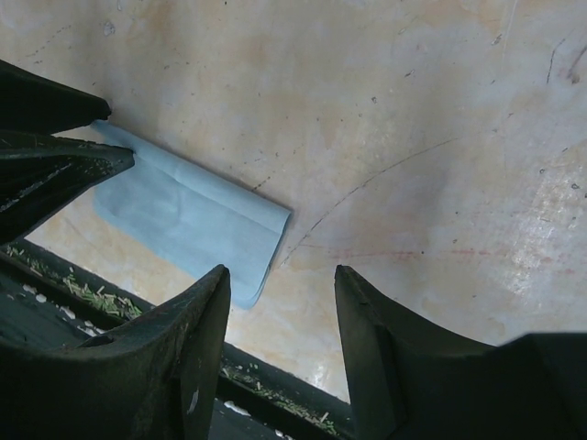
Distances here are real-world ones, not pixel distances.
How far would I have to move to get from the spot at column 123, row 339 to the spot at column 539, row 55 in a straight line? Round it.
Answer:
Approximately 17 centimeters.
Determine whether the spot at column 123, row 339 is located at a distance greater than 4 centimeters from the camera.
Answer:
Yep
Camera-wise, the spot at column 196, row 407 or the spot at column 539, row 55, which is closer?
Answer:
The closer one is the spot at column 196, row 407.
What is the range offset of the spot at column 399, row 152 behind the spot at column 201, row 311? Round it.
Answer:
The spot at column 399, row 152 is farther by 6 centimeters.
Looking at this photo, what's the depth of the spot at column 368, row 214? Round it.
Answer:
I'd say 17 centimeters.
